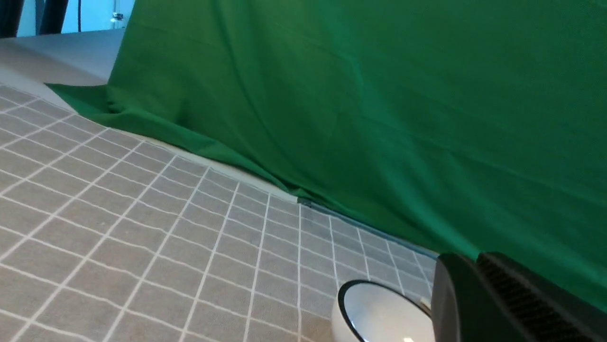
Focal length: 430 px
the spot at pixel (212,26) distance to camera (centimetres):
61.8
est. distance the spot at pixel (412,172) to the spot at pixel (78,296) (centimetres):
50.3
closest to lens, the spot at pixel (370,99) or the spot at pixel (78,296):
spot at pixel (78,296)
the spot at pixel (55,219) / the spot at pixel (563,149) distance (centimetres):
68.9
